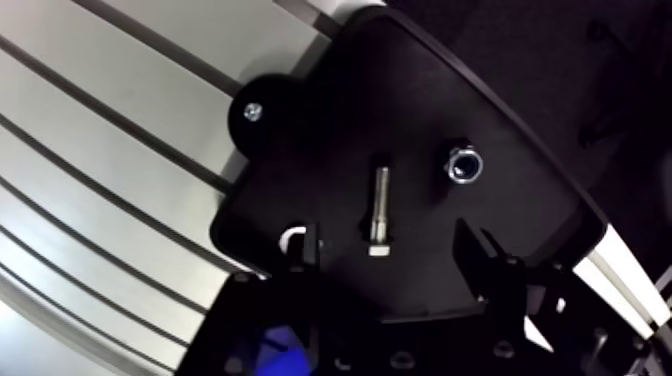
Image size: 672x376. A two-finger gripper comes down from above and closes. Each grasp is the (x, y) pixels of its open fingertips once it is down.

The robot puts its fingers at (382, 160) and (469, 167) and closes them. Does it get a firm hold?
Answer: No

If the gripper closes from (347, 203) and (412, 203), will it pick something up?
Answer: Yes

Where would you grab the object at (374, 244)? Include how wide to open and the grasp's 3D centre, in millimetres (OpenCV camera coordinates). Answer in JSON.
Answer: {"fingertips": [[350, 201], [410, 203]], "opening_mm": 31, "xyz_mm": [31, 6, 197]}

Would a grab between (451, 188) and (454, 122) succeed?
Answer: Yes

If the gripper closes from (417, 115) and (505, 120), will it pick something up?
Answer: No

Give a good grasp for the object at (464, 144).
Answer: [[425, 178], [490, 132]]

